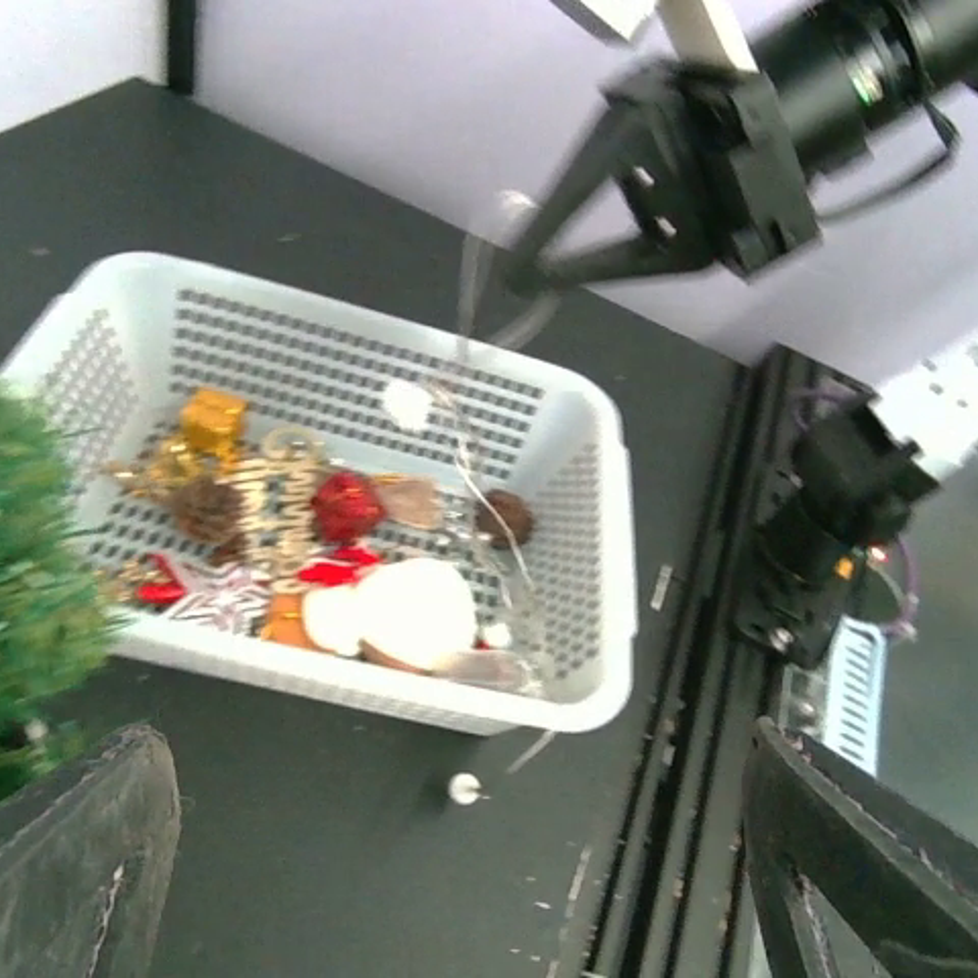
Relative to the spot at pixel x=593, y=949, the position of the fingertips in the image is higher.
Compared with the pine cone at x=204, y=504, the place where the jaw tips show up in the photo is lower.
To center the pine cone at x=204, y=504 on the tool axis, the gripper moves 0.16 m to the left and 0.14 m down.
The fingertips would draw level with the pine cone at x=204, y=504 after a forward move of 0.36 m.
